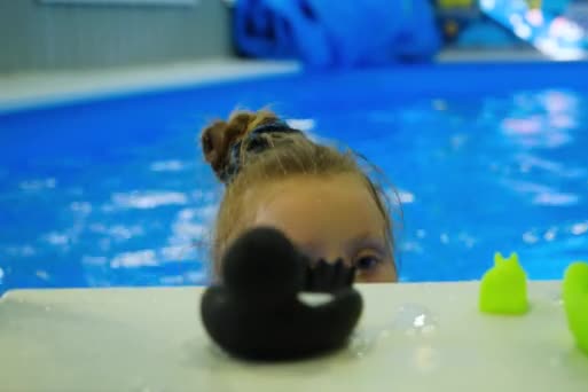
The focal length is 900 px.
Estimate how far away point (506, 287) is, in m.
0.671
